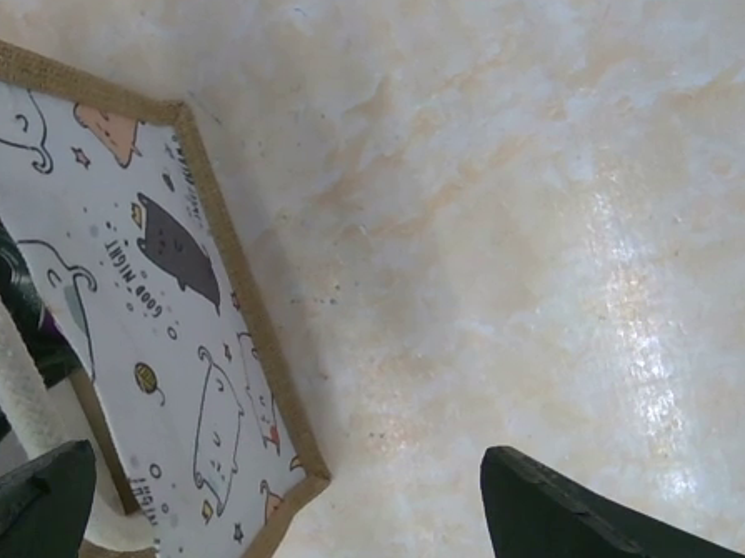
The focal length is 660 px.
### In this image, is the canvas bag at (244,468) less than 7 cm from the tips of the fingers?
no

